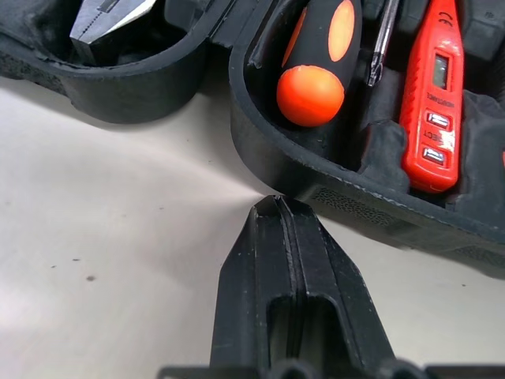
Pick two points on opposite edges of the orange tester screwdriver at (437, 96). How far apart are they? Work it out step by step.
Physical span: about 1.9 cm
Edge pixels: (403, 95), (462, 97)
Span in pixels = sqrt((462 - 403)^2 + (97 - 95)^2) = 59 px
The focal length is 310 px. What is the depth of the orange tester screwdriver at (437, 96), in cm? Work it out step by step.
Depth = focal length * physical span / span in pixels = 310 * 1.9 / 59 = 10.0 cm
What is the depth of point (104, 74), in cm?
8.0
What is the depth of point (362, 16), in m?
0.117
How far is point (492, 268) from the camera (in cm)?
10.7
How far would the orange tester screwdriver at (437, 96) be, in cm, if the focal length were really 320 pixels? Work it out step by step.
Depth = focal length * physical span / span in pixels = 320 * 1.9 / 59 = 10.3 cm
